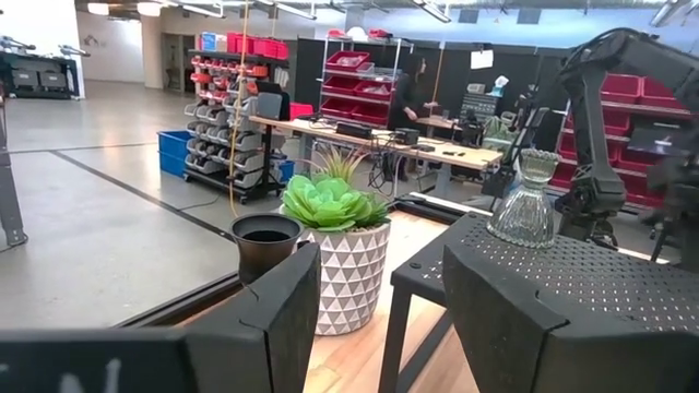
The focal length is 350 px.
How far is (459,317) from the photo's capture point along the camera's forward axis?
0.09m

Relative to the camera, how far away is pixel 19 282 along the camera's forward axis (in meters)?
1.66

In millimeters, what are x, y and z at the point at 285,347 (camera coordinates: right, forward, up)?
(-13, 69, -29)

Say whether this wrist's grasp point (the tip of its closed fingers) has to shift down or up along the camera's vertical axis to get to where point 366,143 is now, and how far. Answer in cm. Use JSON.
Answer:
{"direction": "up", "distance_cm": 37.1}

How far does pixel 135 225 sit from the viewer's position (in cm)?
234.4

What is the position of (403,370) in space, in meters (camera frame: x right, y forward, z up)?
(0.051, 0.352, -0.171)

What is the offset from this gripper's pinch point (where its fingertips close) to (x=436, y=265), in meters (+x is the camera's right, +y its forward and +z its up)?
(0.059, 0.180, -0.035)

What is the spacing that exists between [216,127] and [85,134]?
214.9 cm

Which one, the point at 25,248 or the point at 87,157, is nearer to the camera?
the point at 25,248

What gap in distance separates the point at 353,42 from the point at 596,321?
17.117 feet

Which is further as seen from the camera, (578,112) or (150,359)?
(578,112)

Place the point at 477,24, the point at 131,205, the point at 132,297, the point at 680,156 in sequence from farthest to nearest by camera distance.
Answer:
1. the point at 477,24
2. the point at 131,205
3. the point at 132,297
4. the point at 680,156

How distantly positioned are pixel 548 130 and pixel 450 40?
1795mm

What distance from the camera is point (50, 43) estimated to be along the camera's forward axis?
15.366 feet

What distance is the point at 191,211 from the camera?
8.866 feet

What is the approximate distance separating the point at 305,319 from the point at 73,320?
6.125 feet

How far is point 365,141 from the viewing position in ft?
7.33

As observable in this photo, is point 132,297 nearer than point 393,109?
Yes

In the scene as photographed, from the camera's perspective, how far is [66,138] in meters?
3.83

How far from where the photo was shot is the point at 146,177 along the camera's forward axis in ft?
10.63

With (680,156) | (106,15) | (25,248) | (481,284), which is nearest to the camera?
(481,284)

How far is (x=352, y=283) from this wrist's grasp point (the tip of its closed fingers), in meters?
0.27

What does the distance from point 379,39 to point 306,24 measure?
107.8 centimetres

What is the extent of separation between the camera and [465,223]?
1.284 ft

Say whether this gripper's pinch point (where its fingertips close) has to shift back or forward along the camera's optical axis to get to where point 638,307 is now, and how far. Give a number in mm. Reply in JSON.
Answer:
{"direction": "forward", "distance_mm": 150}

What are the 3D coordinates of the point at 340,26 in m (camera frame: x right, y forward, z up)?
(-0.168, 4.856, 2.388)

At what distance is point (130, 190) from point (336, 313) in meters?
3.12
